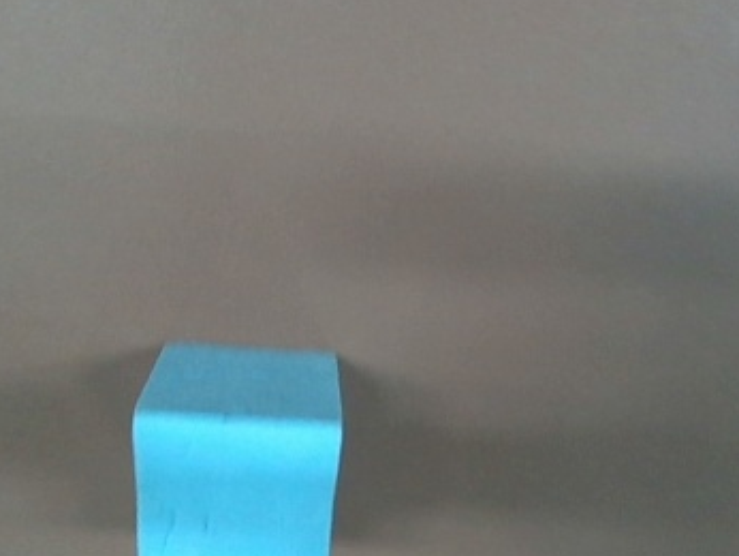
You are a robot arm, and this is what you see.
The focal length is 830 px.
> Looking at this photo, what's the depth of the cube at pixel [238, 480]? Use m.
0.230 m
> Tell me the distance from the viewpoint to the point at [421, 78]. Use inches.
10.3 in
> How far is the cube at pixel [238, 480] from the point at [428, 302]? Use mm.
91 mm
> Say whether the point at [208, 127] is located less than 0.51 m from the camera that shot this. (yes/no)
yes
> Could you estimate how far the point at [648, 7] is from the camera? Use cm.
26.2 cm
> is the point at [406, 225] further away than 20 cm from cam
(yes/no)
yes
